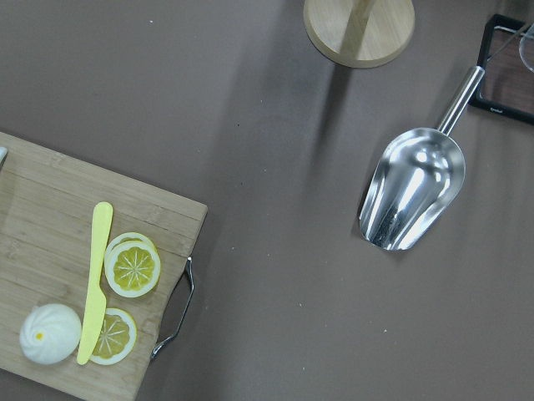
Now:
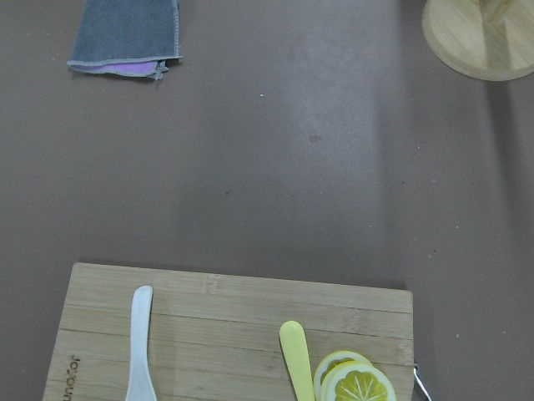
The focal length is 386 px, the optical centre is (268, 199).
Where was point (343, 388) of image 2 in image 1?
[124, 256]
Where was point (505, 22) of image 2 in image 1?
[369, 17]
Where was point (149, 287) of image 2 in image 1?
[5, 149]
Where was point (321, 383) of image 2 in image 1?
[111, 250]
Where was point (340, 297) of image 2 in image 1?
[150, 196]
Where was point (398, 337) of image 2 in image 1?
[183, 234]
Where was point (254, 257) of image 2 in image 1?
[100, 151]
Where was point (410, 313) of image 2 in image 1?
[198, 220]
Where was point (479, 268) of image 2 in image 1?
[269, 204]
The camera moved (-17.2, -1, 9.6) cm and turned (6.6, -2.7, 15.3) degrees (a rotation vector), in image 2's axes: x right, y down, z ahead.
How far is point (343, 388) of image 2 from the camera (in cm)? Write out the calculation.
Match in image 1: (124, 256)
Lens distortion: small
Without the rotation = (124, 256) rotated by (-6.6, 2.7, -15.3) degrees = (167, 335)
Disparity in x = 167 - 343 = -176 px
Pixels from centre = 167 - 268 = -101 px
Depth = (focal length · move right - pixels from centre · move ahead) / disparity = (386 · (-17.2) - (-101) · 9.6) / (-176) = (-6639.2 - (-969.6)) / (-176) = -5669.6 / (-176) = 32.2 cm
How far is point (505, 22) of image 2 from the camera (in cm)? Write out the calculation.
Match in image 1: (369, 17)
Lens distortion: small
Without the rotation = (369, 17) rotated by (-6.6, 2.7, -15.3) degrees = (339, 45)
Disparity in x = 339 - 505 = -166 px
Pixels from centre = 339 - 268 = 71 px
Depth = (focal length · move right - pixels from centre · move ahead) / disparity = (386 · (-17.2) - 71 · 9.6) / (-166) = (-6639.2 - 681.6) / (-166) = -7320.8 / (-166) = 44.1 cm
